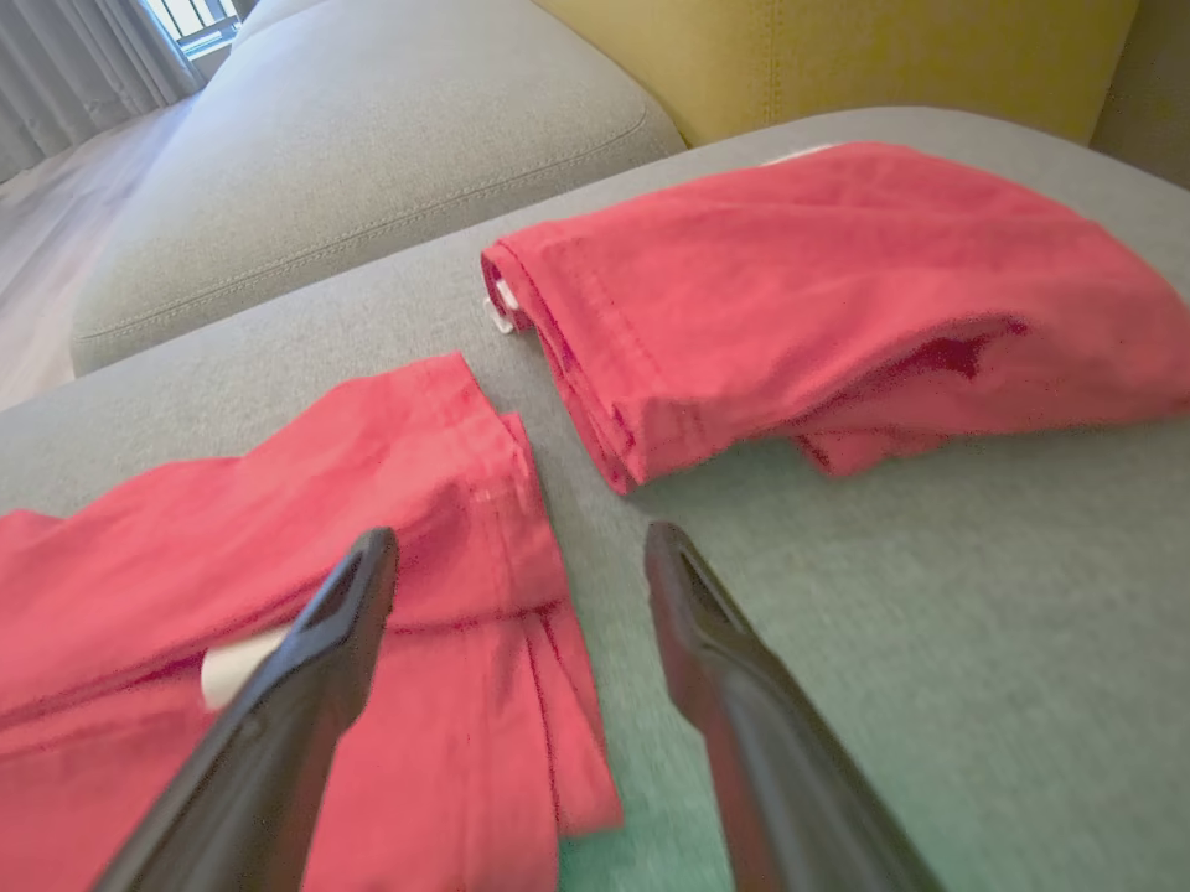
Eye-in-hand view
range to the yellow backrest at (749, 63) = 41.5 centimetres
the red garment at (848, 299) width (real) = 15.4 centimetres
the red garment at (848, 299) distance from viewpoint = 14.4 centimetres
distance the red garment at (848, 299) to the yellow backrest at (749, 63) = 38.1 centimetres
